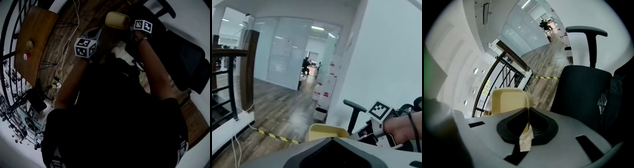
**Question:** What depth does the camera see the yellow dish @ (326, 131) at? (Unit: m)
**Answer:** Approximately 0.29 m

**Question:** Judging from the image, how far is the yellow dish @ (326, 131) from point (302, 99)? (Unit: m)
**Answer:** Approximately 2.19 m

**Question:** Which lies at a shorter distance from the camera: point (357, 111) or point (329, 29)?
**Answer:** Point (357, 111)

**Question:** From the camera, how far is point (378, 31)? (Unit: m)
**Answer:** Approximately 0.64 m

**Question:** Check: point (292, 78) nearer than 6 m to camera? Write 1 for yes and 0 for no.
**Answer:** 1

